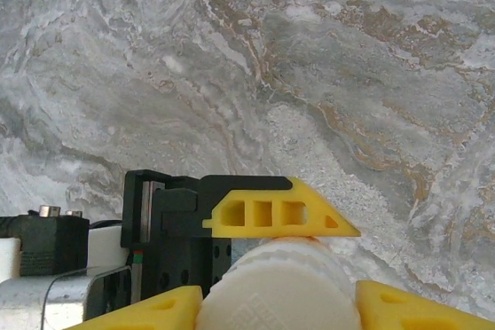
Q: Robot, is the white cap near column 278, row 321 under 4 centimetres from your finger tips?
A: Yes
